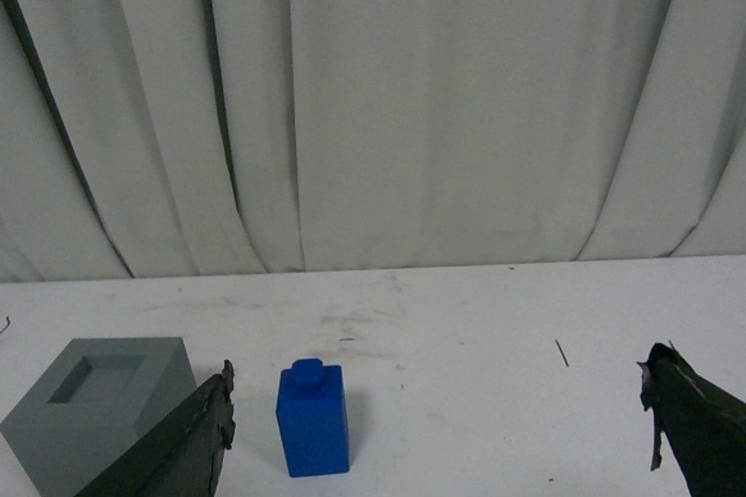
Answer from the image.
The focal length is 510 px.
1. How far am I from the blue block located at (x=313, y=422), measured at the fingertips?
268 millimeters
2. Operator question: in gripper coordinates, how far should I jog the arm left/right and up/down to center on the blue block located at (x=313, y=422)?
52 millimeters to the left and 200 millimeters down
